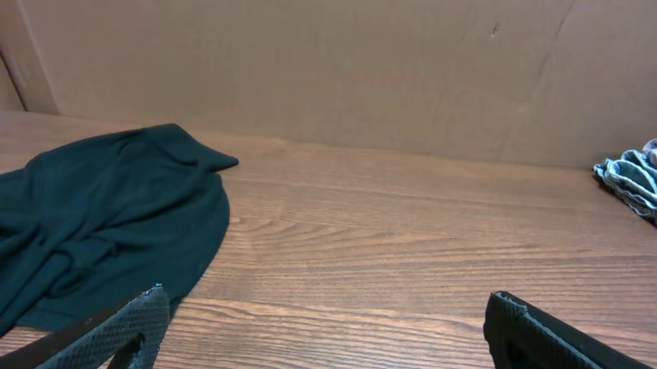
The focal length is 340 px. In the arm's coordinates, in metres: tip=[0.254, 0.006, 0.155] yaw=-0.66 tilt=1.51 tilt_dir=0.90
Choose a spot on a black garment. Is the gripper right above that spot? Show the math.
Black garment: pixel (115, 201)
Spot straight below the gripper: below the picture
Gap right in the picture: about -0.223 m
Gap up in the picture: about 0.248 m
Picture right, in the arm's axes = (cos(yaw), sin(yaw)) = (cos(-0.66), sin(-0.66)) = (0.790, -0.613)
Picture up, in the arm's axes = (-sin(yaw), cos(yaw)) = (0.613, 0.790)
Move = gap right * picture right + gap up * picture up = -0.223 * (0.790, -0.613) + 0.248 * (0.613, 0.790) = (-0.024, 0.333) m
Goal = tip + move = (0.254, 0.006) + (-0.024, 0.333) = (0.230, 0.339) m
Length of the move = sqrt((-0.024)^2 + 0.333^2) = 0.334 m
Lined up (within 0.02 m)? 0.334 >= 0.02, so no
